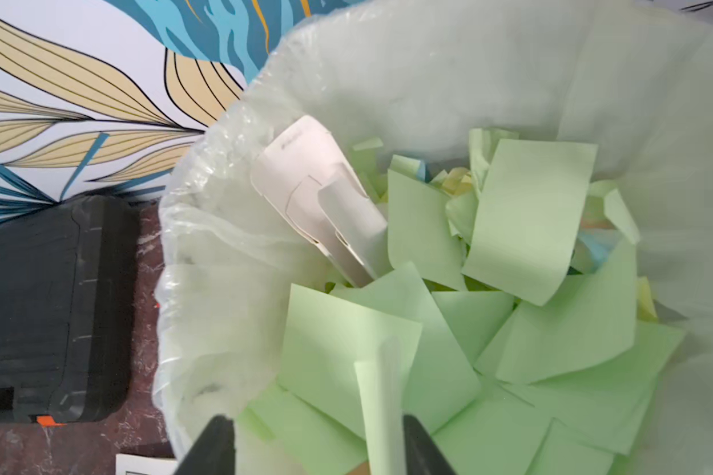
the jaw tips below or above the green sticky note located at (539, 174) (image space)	below
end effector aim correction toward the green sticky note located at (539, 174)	right 114 mm / up 18 mm
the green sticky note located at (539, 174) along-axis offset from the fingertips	121 mm
